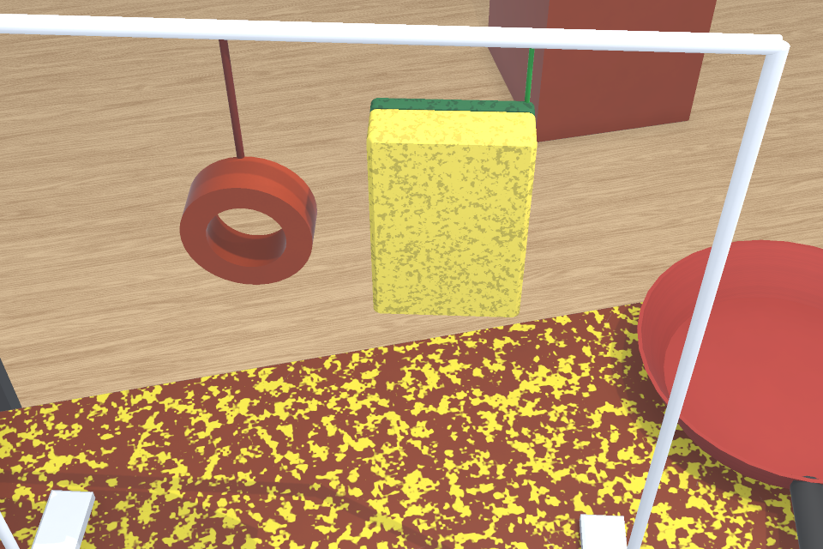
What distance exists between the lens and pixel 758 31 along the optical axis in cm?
272.9

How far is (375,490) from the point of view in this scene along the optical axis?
2.456 feet

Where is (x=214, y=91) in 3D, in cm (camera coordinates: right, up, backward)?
(-48.4, 45.0, -254.5)

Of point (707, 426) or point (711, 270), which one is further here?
point (707, 426)

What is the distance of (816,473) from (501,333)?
26.1 centimetres

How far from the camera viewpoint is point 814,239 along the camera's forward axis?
2.167 meters

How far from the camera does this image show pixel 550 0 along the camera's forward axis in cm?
213.2

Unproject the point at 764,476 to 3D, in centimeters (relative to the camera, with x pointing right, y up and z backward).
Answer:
(24.8, -14.2, -72.7)

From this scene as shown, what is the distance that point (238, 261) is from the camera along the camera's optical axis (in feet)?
1.394

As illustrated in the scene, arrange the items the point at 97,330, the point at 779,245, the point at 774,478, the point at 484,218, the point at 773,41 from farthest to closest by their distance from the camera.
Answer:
the point at 97,330
the point at 779,245
the point at 774,478
the point at 484,218
the point at 773,41

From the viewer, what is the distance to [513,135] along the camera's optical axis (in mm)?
367

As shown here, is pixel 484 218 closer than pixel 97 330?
Yes

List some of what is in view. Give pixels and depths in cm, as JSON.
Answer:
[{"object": "sponge", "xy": [449, 204], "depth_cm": 38.7}]

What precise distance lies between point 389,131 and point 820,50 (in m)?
2.585

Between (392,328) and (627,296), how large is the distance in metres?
0.474

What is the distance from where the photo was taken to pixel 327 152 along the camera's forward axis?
93.55 inches

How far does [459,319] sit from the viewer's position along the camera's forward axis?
79.16 inches

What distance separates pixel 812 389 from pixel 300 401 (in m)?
0.399
